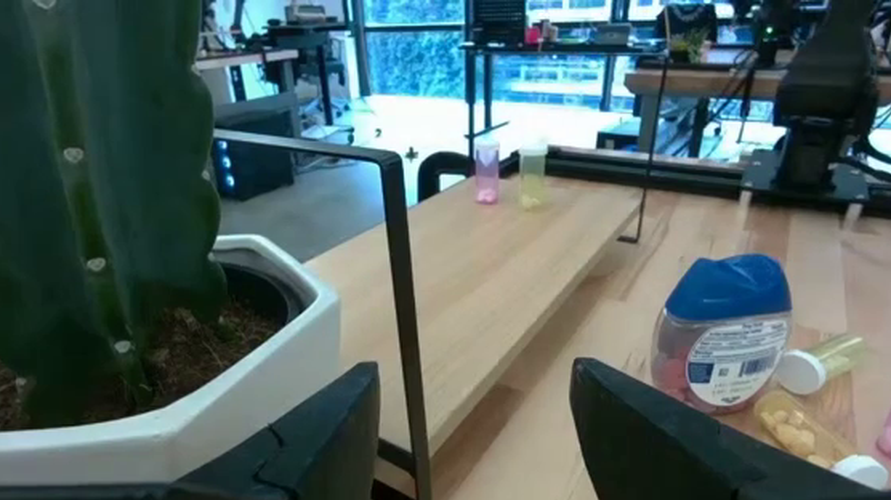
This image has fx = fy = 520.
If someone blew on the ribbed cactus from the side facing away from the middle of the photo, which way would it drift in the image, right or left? right
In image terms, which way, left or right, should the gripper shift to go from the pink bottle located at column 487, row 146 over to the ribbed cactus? left
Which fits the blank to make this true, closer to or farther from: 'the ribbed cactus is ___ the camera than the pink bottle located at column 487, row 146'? closer to
